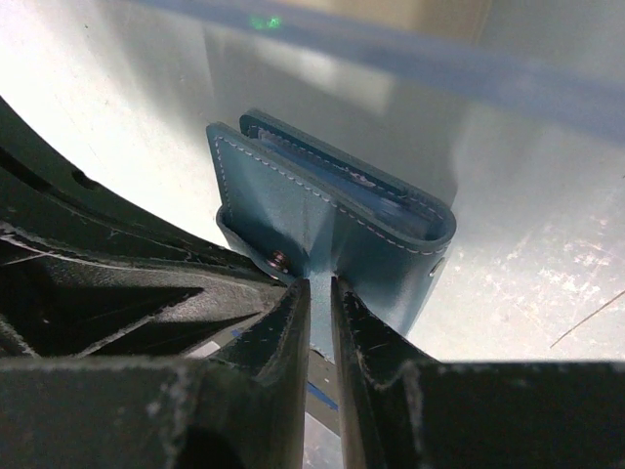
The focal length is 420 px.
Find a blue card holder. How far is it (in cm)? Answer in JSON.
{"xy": [325, 220], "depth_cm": 12.3}
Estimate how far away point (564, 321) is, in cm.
11.1
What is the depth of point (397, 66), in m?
0.091
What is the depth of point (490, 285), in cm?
12.0
